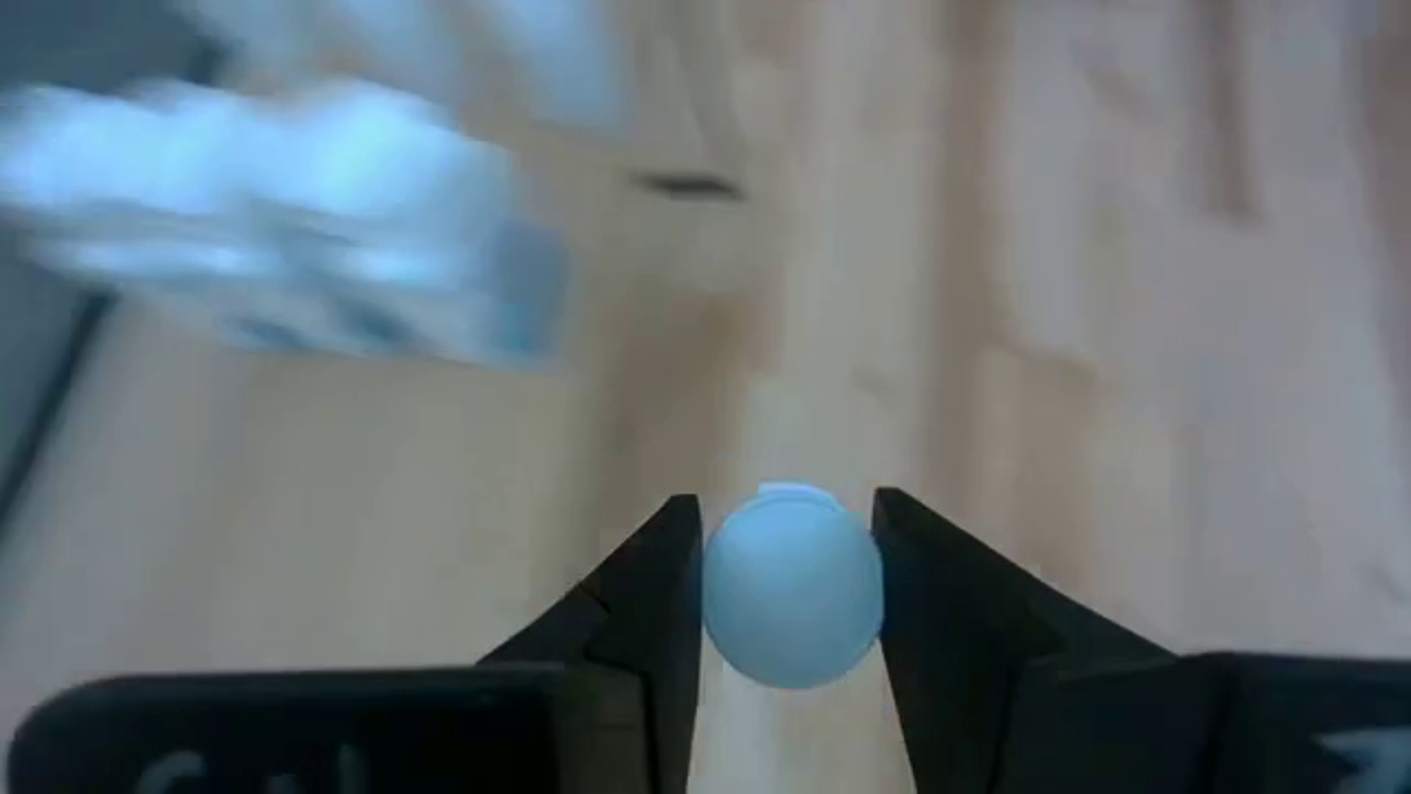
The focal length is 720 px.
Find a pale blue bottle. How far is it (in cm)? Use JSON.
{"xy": [788, 585], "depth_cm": 9.4}
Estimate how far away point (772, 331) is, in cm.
38.2
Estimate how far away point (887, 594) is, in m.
0.095
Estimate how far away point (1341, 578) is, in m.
0.301
